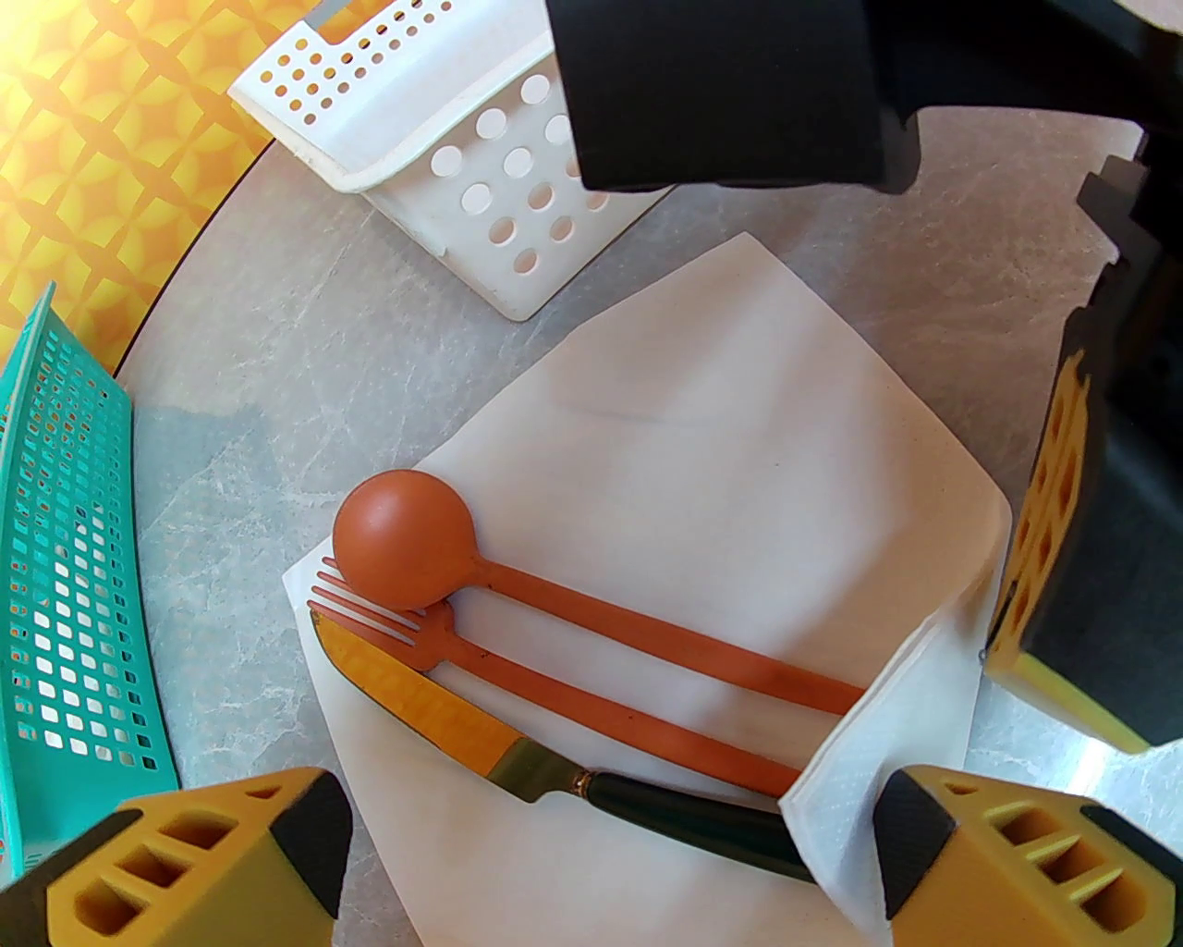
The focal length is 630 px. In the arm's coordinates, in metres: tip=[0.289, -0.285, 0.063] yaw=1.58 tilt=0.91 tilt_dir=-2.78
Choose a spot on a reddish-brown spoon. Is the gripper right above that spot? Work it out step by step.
Reddish-brown spoon: pixel (404, 534)
Where the gripper would land: (651, 762)
Error right in the picture: about -0.064 m
Error up in the picture: about 0.061 m
Picture right, in the arm's axes = (cos(yaw), sin(yaw)) = (cos(1.58), sin(1.58)) = (-0.009, 1.000)
Picture up, in the arm's axes = (-sin(yaw), cos(yaw)) = (-1.000, -0.009)
Move = error right * picture right + error up * picture up = -0.064 * (-0.009, 1.000) + 0.061 * (-1.000, -0.009) = (-0.060, -0.065) m
Target = tip + move = (0.289, -0.285) + (-0.060, -0.065) = (0.229, -0.350) m
Length of the move = sqrt((-0.060)^2 + (-0.065)^2) = 0.088 m
Lined up (within 0.02 m)? 0.088 >= 0.02, so no
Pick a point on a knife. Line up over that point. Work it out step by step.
Knife: pixel (753, 836)
Where the gripper would land: (651, 762)
Error right in the picture: about 0.024 m
Error up in the picture: about -0.018 m
Picture right, in the arm's axes = (cos(yaw), sin(yaw)) = (cos(1.58), sin(1.58)) = (-0.009, 1.000)
Picture up, in the arm's axes = (-sin(yaw), cos(yaw)) = (-1.000, -0.009)
Move = error right * picture right + error up * picture up = 0.024 * (-0.009, 1.000) + (-0.018) * (-1.000, -0.009) = (0.018, 0.024) m
Target = tip + move = (0.289, -0.285) + (0.018, 0.024) = (0.307, -0.261) m
Length of the move = sqrt(0.018^2 + 0.024^2) = 0.030 m
Lined up before moving (within 0.02 m)? 0.030 >= 0.02, so no
